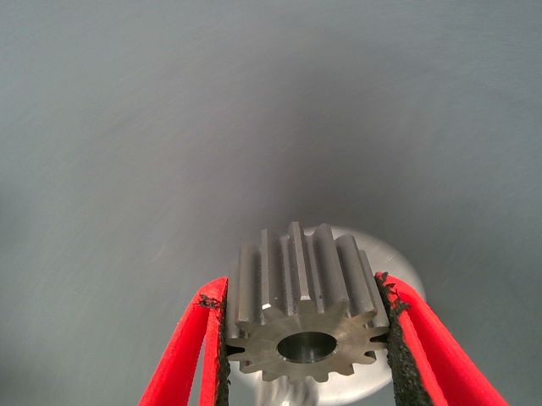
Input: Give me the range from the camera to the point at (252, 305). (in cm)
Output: 7.7
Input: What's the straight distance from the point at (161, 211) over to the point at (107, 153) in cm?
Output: 4.8
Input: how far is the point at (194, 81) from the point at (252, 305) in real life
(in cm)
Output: 14.9
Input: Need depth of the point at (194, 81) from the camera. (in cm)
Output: 18.6
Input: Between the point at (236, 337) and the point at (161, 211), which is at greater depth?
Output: point at (161, 211)
